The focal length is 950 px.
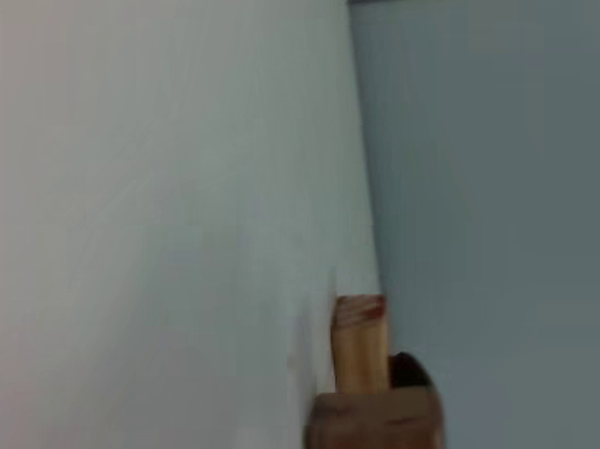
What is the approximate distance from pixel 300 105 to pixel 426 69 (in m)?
0.262

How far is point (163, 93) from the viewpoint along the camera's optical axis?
13.3 centimetres

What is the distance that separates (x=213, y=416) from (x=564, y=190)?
0.418 m

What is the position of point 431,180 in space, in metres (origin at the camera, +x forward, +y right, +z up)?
(0.534, 0.074, 0.025)

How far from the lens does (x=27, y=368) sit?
0.082 metres

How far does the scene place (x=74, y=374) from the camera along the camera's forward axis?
9.2cm

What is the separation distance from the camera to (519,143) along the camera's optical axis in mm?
526

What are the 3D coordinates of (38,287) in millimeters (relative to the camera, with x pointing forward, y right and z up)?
(86, -23, -6)

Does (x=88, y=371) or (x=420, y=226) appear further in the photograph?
(x=420, y=226)

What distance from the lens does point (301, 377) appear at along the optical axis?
229 mm

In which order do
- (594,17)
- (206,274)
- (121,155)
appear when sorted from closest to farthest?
(121,155) < (206,274) < (594,17)

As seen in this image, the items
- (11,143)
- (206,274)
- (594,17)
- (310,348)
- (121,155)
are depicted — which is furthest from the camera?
(594,17)

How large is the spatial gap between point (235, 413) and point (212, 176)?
3.9 cm

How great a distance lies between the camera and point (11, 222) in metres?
0.082

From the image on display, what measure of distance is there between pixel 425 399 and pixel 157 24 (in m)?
0.137

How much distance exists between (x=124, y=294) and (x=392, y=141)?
0.437 m

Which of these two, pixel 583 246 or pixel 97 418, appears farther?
pixel 583 246

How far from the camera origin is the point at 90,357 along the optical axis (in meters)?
0.096

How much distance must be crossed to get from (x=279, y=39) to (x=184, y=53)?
0.357 feet

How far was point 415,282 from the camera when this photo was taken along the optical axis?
1.790ft

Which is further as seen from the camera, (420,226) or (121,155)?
(420,226)

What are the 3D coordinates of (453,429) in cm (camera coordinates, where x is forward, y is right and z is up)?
(55.9, 9.0, -12.0)

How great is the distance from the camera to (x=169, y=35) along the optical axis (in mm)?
140
